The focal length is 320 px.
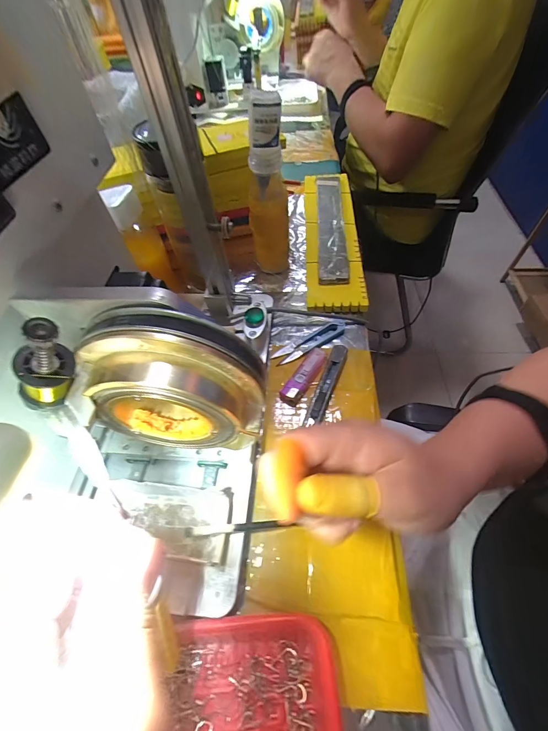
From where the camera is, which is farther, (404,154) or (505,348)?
(505,348)

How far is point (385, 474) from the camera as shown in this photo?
0.19 m

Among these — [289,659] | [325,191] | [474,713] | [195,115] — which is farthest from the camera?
[195,115]

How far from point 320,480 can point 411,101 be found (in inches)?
28.09

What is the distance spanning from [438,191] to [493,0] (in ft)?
1.16

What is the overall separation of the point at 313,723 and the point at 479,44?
0.89 m

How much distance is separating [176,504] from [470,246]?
173.7cm

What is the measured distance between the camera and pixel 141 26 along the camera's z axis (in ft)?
0.67

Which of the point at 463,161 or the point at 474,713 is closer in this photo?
the point at 474,713

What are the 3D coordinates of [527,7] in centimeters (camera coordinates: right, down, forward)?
(42.1, -59.3, 53.3)

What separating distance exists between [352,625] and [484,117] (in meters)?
0.91

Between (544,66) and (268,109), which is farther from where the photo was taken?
(544,66)

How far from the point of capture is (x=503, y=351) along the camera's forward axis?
134.6 centimetres

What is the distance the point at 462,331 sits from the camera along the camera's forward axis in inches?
55.79

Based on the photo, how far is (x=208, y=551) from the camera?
270 millimetres

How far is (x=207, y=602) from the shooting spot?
0.826ft

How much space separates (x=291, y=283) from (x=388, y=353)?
98.1 centimetres

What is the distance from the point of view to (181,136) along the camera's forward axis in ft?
0.84

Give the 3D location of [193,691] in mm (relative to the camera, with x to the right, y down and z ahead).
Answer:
(-59, 239, 236)

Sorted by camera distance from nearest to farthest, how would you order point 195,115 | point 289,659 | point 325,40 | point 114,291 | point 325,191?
point 114,291 < point 289,659 < point 325,191 < point 325,40 < point 195,115

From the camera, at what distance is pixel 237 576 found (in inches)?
10.35

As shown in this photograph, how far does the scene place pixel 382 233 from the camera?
95.3 cm

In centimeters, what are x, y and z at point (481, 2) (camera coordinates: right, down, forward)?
(30.3, -53.0, 46.9)
